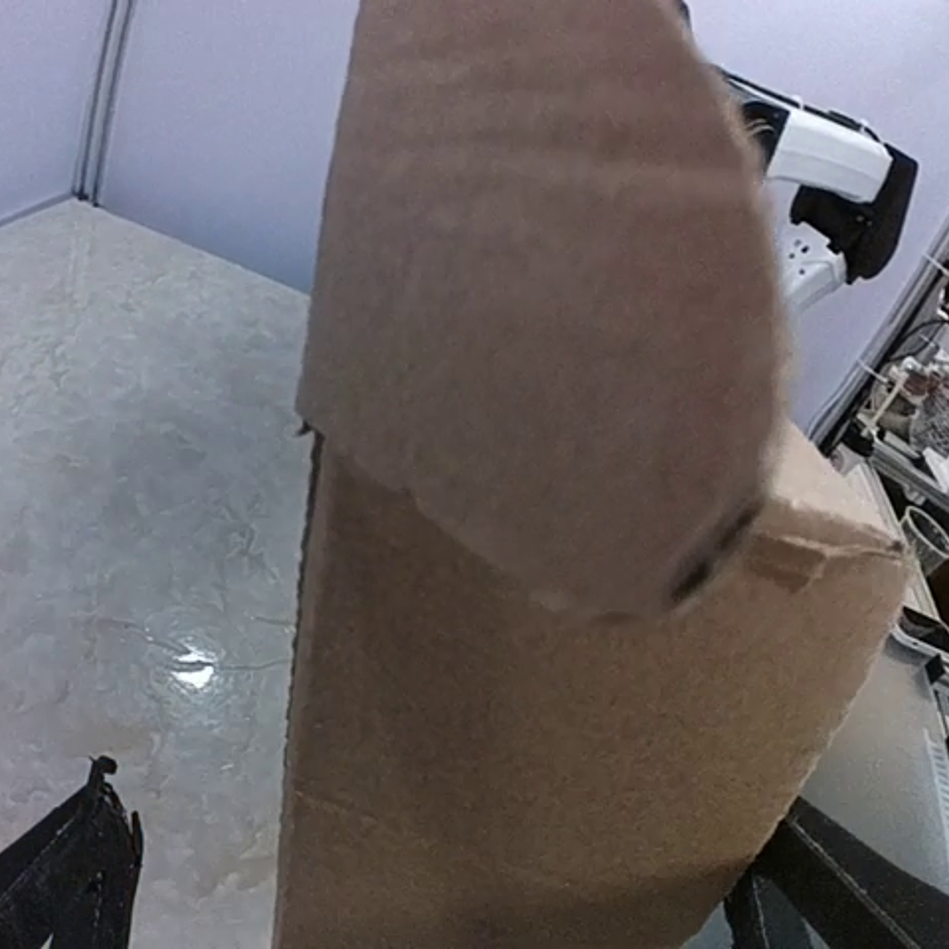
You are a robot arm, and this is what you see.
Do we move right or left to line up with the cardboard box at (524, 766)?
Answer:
right
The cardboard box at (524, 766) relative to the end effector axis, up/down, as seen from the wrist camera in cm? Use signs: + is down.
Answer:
-2.9
